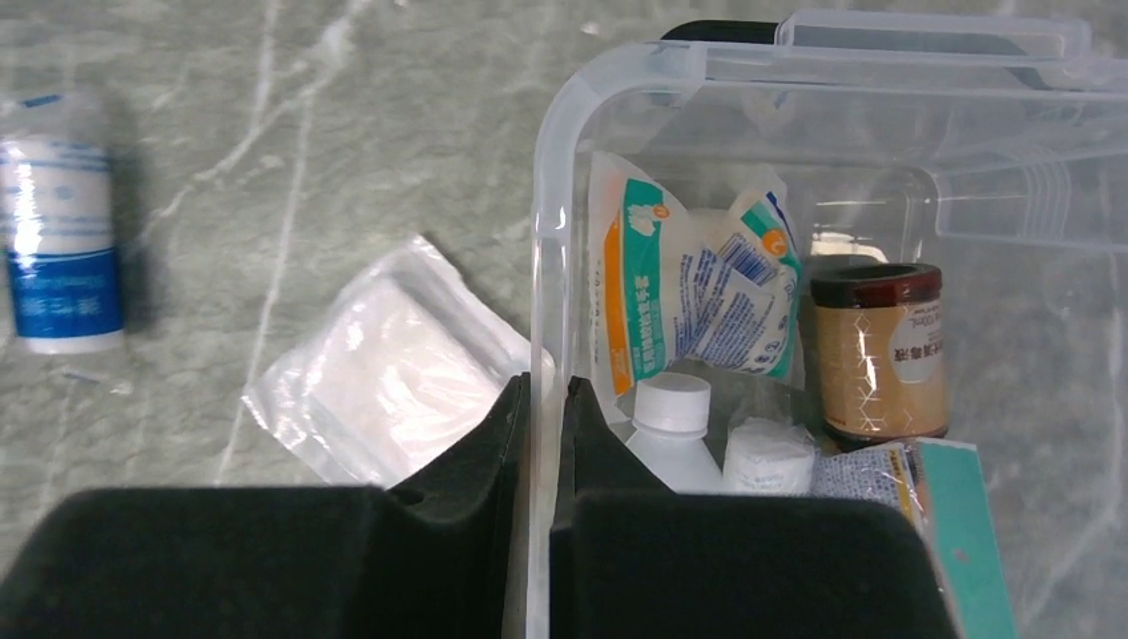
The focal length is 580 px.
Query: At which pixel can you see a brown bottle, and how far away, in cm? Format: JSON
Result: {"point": [878, 349], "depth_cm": 20.2}
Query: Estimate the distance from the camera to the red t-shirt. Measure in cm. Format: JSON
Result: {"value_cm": null}
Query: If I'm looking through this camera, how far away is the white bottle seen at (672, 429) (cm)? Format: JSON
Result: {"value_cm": 18.9}
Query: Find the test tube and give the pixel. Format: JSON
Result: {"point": null}
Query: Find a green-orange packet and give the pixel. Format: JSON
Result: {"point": [693, 285]}
